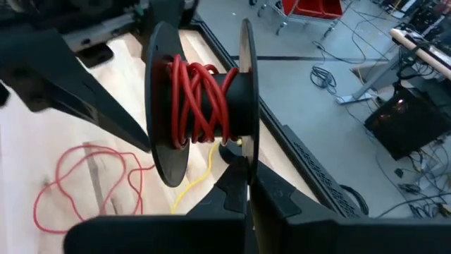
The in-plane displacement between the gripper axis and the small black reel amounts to 0.3 centimeters left and 3.7 centimeters up.
